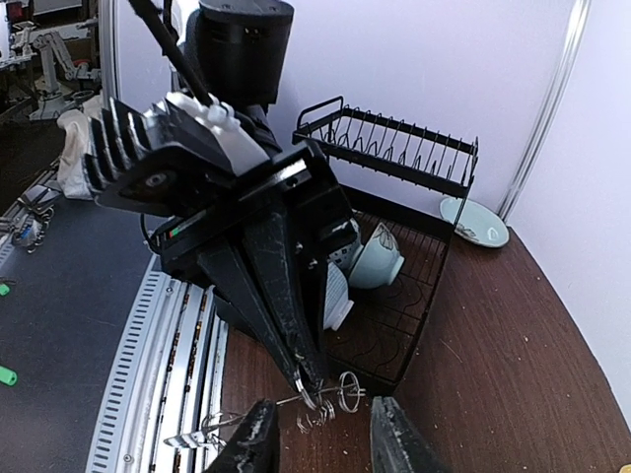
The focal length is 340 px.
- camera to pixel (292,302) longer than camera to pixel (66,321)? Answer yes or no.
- No.
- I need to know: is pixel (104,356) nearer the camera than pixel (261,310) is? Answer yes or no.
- No.
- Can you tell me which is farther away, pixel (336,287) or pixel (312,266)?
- Pixel (336,287).
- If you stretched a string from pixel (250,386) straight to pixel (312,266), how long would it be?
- 0.304 metres.
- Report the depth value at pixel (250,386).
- 0.403 metres.
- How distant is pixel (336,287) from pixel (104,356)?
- 0.346 metres.
